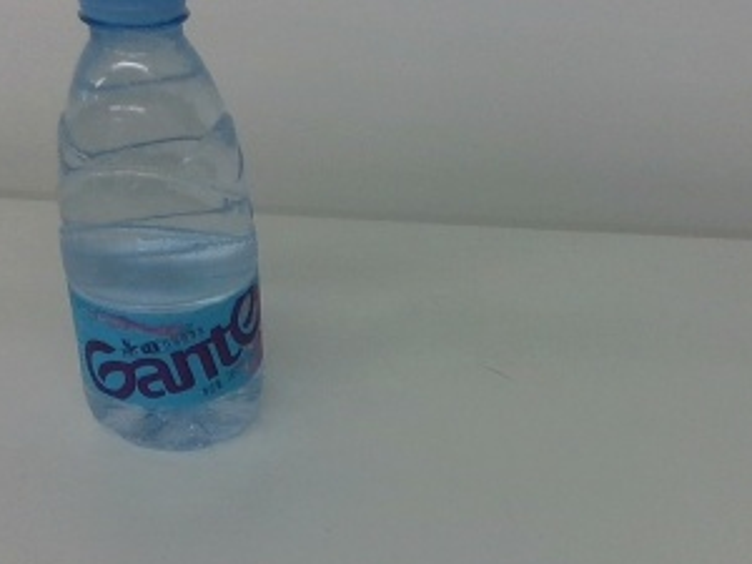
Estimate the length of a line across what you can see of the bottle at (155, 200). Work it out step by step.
Actual span ≈ 6.2 cm
Edges: (61, 206), (249, 196)
Span in the image = √((249 − 61)² + (206 − 196)²) = 188 px
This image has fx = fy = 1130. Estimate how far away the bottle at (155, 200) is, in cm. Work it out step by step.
Depth = focal length × actual span ÷ span in the image = 1130 × 6.2 ÷ 188 = 37.3 cm
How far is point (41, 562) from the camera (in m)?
0.362
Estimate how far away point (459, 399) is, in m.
0.455
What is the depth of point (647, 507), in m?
0.402
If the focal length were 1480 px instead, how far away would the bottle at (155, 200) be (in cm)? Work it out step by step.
Depth = focal length × actual span ÷ span in the image = 1480 × 6.2 ÷ 188 = 48.8 cm
